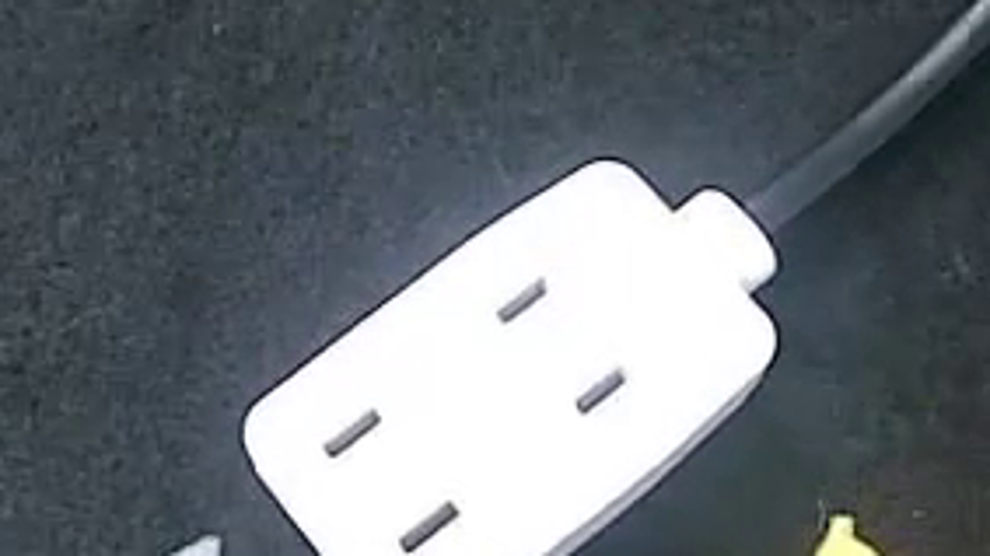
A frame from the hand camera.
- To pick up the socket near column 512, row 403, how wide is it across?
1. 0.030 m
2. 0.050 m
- 1
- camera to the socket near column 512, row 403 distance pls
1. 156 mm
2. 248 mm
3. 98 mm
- 1
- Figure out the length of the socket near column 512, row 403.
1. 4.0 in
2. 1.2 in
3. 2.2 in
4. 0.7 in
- 3
